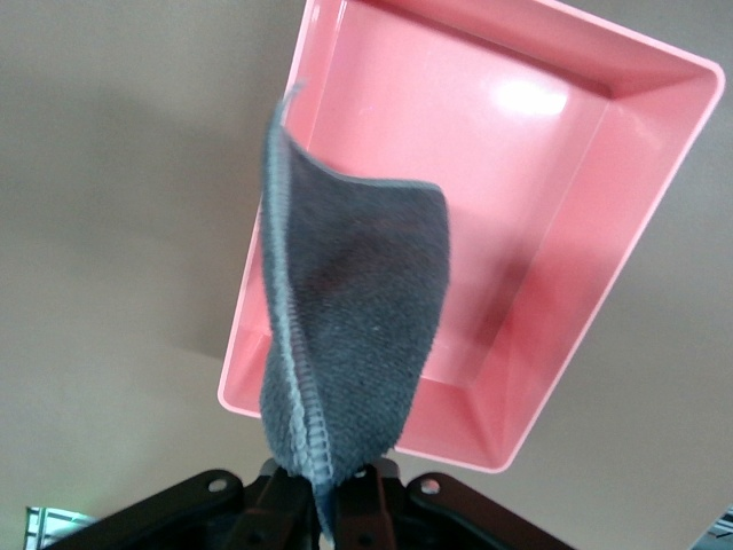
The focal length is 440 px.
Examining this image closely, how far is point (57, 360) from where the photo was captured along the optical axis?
1.428 feet

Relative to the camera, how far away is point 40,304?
41.1 cm

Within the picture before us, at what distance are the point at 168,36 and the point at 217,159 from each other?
0.309 ft

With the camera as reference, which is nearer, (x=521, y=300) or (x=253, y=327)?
(x=253, y=327)

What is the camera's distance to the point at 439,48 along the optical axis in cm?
33.3

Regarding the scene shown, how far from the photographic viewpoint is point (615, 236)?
305mm

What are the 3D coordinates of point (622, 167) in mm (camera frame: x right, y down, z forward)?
(182, -78, 315)

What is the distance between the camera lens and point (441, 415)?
1.324 feet

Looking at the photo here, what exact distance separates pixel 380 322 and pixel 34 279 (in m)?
0.402

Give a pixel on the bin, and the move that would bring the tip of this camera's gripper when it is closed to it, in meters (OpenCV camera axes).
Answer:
[640, 149], offset (0.197, -0.147, 0.137)

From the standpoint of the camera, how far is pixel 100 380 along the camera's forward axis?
0.445 m

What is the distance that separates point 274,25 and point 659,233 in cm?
36.5

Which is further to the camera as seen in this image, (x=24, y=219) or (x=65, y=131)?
(x=24, y=219)

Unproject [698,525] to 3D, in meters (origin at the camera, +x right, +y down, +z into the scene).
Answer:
(0.398, 0.301, 0.534)

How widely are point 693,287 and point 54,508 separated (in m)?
0.725

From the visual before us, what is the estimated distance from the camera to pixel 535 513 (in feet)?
1.712

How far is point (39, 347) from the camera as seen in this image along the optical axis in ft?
1.408

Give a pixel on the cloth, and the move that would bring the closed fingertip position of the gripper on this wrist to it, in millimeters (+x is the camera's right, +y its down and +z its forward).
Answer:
(351, 332), offset (5, -42, -24)

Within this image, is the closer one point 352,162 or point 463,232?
point 352,162
